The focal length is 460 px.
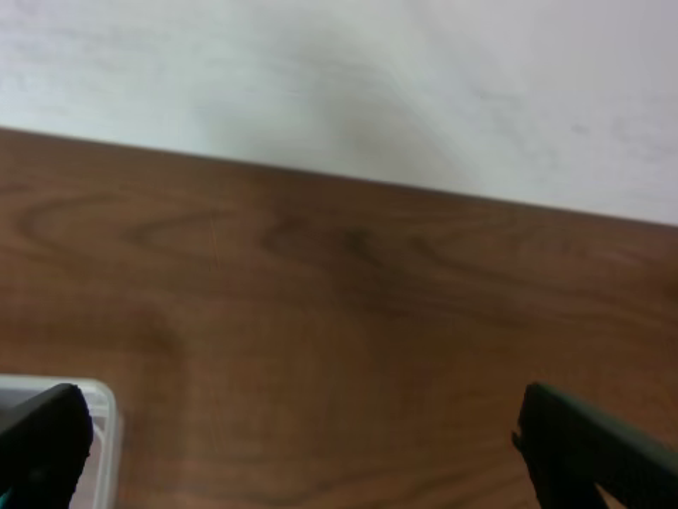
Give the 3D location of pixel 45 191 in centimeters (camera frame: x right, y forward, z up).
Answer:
(-29.9, 43.9, 6.4)

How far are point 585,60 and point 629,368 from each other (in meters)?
0.325

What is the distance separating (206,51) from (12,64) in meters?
0.182

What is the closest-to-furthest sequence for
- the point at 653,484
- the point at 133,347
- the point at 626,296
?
the point at 653,484, the point at 133,347, the point at 626,296

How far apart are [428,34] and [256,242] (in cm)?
24.8

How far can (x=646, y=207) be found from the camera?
22.84 inches

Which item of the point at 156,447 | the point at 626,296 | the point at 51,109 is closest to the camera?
the point at 156,447

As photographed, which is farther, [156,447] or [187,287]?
[187,287]

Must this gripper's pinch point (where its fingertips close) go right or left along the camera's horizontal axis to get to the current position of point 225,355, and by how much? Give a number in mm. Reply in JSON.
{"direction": "left", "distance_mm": 97}

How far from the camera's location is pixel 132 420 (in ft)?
1.237

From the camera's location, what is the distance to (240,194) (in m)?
0.490

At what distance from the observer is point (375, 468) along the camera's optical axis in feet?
1.346

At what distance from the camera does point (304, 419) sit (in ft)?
1.355

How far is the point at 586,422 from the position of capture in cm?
7.9

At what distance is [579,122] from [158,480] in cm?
49.1

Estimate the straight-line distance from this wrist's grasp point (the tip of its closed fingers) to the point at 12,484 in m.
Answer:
0.050

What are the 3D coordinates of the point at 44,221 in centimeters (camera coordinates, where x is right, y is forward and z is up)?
(-29.2, 42.7, 3.3)

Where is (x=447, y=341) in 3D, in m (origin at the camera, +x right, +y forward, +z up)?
(0.108, 0.477, -0.088)

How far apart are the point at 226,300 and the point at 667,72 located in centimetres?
42.4

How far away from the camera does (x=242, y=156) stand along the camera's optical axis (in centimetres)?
50.0

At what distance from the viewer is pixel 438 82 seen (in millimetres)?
406

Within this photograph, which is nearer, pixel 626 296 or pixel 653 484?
pixel 653 484

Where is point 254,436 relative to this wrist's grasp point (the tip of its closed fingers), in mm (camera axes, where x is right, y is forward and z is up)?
(-65, 302, -125)

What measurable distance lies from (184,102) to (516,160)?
1.133 ft

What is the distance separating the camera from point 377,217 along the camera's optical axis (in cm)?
51.9

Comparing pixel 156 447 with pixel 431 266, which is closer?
pixel 156 447

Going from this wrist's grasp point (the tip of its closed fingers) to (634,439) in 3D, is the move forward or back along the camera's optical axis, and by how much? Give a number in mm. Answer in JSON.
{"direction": "back", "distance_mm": 23}
